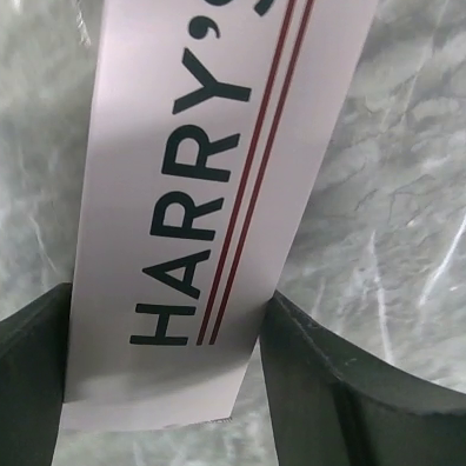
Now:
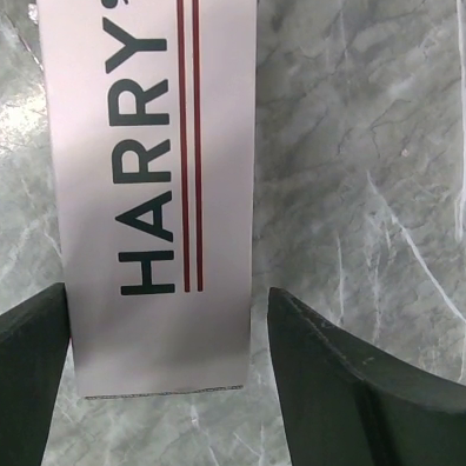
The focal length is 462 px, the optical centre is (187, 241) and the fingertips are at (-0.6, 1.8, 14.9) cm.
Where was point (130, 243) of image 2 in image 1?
[152, 295]
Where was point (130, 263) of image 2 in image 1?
[147, 314]
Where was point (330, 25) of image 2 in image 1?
[401, 84]
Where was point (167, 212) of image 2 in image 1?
[200, 270]
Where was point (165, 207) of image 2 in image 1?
[199, 265]
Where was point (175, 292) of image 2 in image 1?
[186, 345]
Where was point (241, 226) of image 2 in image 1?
[268, 288]
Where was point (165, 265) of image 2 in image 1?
[183, 319]
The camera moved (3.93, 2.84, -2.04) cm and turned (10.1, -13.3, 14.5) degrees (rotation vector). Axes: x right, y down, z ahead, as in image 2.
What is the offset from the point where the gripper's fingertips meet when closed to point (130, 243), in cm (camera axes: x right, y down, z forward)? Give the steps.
Match in image 1: (152, 295)
Lens distortion: small
Corrected for the turn = (152, 295) rotated by (-10.1, 13.3, -14.5) degrees = (286, 375)
Disparity in x = 286 - 130 = 156 px
Pixels from centre = 286 - 187 = 99 px
Depth = (focal length × move right - pixels from centre × move ahead) / disparity = (462 × 3.93 - 99 × (-2.04)) / 156 = (1815.66 - (-201.96)) / 156 = 2017.62 / 156 = 12.9 cm
Right of the camera = (x - centre x) × depth / focal length = (130 - 187) × 12.9 / 462 = -1.6 cm
Down from the camera = (y - centre y) × depth / focal length = (243 - 241) × 12.9 / 462 = 0.1 cm
Offset = (right, down, depth) - fingertips = (-1.6, 0.1, 12.9) - (-0.6, 1.8, 14.9) = (-1.0, -1.7, -2.0) cm
Between the fingers? no
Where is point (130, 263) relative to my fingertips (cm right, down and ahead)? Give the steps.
Match in image 1: (147, 314)
Lens distortion: small
Corrected for the turn = (147, 314) rotated by (-10.1, 13.3, -14.5) degrees = (286, 396)
Disparity in x = 286 - 130 = 156 px
Pixels from centre = 286 - 187 = 99 px
Depth = (focal length × move right - pixels from centre × move ahead) / disparity = (462 × 3.93 - 99 × (-2.04)) / 156 = (1815.66 - (-201.96)) / 156 = 2017.62 / 156 = 12.9 cm
Right of the camera = (x - centre x) × depth / focal length = (130 - 187) × 12.9 / 462 = -1.6 cm
Down from the camera = (y - centre y) × depth / focal length = (263 - 241) × 12.9 / 462 = 0.6 cm
Offset = (right, down, depth) - fingertips = (-1.6, 0.6, 12.9) - (-0.6, 1.8, 14.9) = (-1.0, -1.2, -2.0) cm
Between the fingers? no
